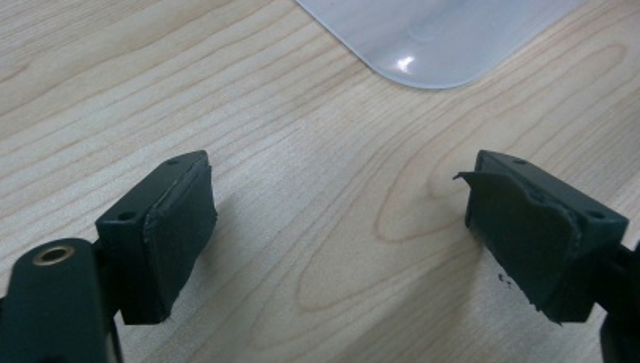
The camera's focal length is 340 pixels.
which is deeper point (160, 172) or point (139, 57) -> point (139, 57)
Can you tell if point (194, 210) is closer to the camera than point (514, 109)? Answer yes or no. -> yes
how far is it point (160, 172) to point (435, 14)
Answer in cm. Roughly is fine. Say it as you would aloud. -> thirteen centimetres
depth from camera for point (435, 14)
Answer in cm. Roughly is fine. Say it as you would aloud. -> fourteen centimetres
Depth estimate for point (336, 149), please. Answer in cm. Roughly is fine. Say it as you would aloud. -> twelve centimetres
